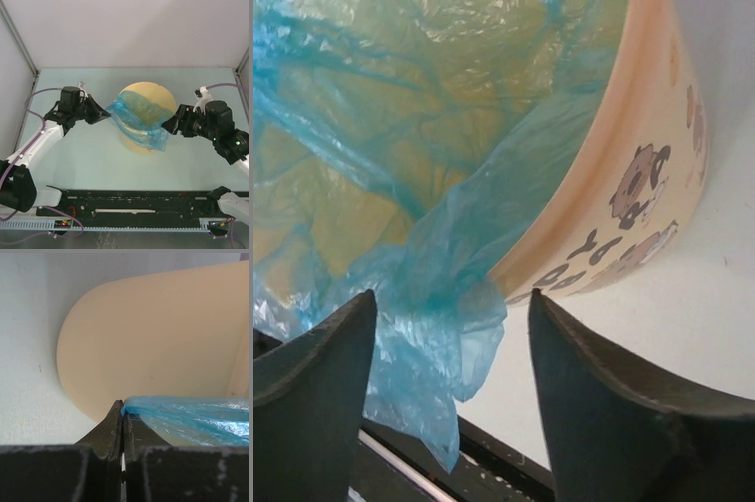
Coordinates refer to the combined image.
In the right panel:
Prompt: How far to the side of the end effector does the lettered bin located at (636, 157) lie?
Response: Right by 0.065 meters

Prompt: what depth is the lettered bin located at (636, 157) at
Response: 0.159 meters

